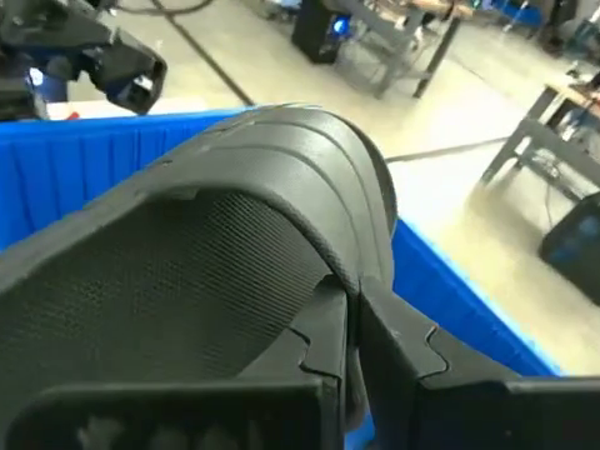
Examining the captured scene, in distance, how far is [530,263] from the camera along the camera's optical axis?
2329mm

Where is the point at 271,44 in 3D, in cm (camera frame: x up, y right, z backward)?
(157.5, -24.2, -355.9)

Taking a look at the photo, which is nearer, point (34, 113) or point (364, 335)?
point (364, 335)

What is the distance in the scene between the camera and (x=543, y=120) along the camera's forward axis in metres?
2.835

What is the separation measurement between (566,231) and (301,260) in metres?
2.610

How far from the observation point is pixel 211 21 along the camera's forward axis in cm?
349.3

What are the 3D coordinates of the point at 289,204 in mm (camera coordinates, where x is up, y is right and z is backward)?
(5, -2, -93)

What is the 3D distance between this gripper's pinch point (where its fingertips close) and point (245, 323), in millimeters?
56

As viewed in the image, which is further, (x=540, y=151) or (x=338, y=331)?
(x=540, y=151)

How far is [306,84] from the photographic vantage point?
3198 mm

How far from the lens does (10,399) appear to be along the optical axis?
0.376ft

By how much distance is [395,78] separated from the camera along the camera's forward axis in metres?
3.500

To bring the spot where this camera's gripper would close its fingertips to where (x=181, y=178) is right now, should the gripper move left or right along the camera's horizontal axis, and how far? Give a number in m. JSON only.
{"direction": "left", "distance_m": 0.045}

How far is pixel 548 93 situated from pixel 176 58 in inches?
97.13

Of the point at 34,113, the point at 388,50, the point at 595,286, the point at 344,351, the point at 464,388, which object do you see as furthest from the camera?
the point at 388,50

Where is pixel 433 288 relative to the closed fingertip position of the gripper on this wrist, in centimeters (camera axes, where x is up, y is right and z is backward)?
(-6.0, 14.9, -38.8)

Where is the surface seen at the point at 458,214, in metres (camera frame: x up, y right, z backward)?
(0.065, 0.973, -2.458)

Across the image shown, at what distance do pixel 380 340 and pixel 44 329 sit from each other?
3.85 inches

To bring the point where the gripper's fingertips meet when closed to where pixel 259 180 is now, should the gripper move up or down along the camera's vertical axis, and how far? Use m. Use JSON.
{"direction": "up", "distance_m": 0.028}

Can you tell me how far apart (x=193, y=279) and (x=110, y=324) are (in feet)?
0.095

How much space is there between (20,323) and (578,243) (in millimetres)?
2696

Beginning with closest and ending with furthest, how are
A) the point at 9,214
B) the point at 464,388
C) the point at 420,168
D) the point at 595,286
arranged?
the point at 464,388 → the point at 9,214 → the point at 595,286 → the point at 420,168

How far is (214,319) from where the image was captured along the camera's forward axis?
0.147 m

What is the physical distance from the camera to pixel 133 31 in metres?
2.924

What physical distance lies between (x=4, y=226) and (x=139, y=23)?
308.8 centimetres

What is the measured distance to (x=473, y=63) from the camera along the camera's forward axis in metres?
4.653

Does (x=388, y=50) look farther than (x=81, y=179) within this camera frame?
Yes
